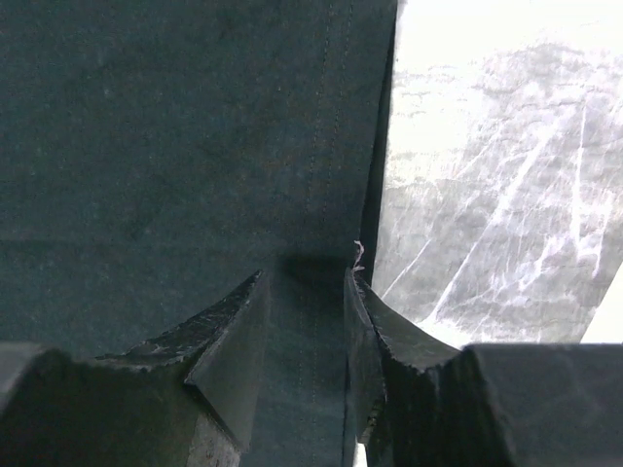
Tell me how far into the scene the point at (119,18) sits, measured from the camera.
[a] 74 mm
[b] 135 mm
[b]
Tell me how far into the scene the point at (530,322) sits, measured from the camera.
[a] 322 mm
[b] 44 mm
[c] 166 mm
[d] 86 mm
[c]
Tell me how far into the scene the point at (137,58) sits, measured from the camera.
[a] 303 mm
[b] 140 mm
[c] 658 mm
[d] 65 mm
[b]
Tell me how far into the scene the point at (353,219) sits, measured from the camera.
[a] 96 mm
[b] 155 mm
[b]
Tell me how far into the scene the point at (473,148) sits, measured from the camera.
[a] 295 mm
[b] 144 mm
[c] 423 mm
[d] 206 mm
[b]
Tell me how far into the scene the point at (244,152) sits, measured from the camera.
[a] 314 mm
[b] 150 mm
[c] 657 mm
[b]
